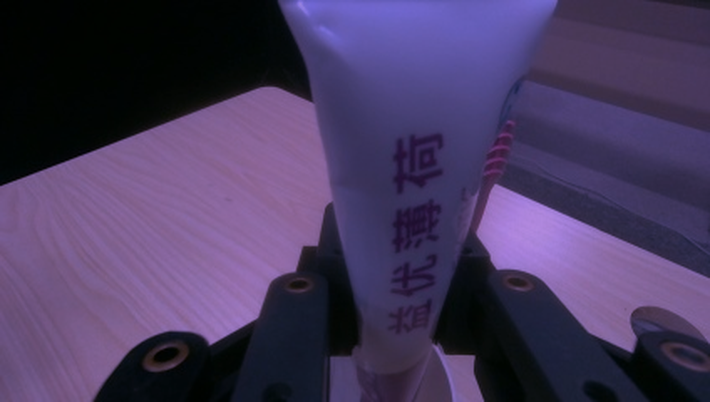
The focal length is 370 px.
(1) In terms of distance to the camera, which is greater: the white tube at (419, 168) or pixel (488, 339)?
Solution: Pixel (488, 339)
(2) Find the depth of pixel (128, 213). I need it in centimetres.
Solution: 34.0 centimeters
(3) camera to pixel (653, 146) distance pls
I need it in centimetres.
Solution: 179.6 centimeters
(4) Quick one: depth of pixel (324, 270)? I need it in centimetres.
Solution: 7.9 centimeters
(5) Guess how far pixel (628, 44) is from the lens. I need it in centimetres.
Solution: 121.4 centimeters
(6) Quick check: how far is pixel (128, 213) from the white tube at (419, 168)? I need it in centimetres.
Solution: 36.6 centimeters
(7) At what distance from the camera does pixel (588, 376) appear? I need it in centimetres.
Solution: 5.0 centimeters
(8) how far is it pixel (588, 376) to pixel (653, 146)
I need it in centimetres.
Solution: 229.3 centimeters
